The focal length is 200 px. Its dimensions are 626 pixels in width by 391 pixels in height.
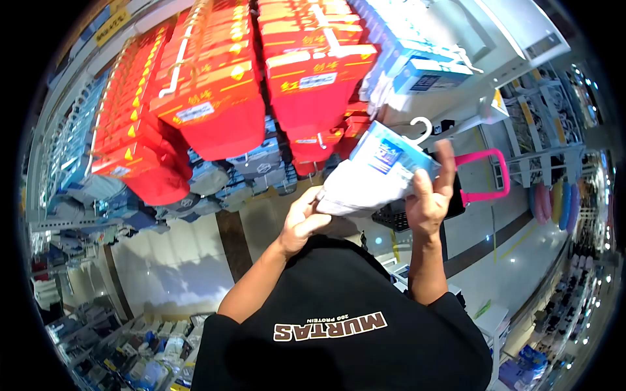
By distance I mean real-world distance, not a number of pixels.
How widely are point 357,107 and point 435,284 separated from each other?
435 mm

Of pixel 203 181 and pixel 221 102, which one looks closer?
pixel 221 102

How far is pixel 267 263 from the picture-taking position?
1.121 ft

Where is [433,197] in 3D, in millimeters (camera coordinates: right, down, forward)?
(151, -15, 253)

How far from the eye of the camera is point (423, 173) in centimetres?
24.4

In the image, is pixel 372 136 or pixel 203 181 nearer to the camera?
pixel 372 136

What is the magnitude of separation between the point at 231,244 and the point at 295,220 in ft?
4.777

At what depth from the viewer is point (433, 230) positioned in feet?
0.912

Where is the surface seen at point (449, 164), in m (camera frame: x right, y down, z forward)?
(0.168, -0.060, 0.228)

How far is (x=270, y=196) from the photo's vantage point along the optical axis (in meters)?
1.475

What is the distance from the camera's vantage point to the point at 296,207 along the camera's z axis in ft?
1.122

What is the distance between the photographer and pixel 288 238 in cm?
32.2

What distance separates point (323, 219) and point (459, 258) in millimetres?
2294

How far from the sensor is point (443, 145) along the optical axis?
0.696ft

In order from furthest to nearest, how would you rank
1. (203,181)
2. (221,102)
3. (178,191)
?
(203,181) → (178,191) → (221,102)

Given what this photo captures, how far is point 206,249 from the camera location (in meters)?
1.533

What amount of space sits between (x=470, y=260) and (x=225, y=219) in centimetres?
269.4

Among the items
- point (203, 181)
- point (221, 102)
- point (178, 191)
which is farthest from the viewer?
point (203, 181)

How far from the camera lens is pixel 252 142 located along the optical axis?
29.5 centimetres

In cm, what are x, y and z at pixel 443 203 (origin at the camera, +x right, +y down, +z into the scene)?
(17.1, -0.8, 25.4)

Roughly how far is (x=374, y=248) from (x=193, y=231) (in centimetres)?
161.8

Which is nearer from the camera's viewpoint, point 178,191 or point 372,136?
point 372,136

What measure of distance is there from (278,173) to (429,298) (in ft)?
2.257
